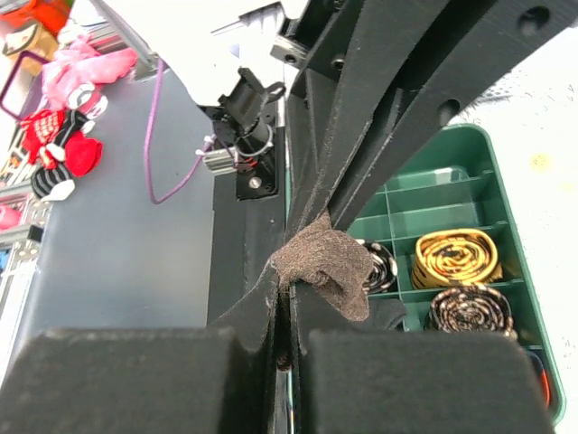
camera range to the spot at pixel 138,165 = 67.0 centimeters
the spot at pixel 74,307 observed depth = 59.1 centimeters
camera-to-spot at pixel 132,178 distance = 66.3 centimeters
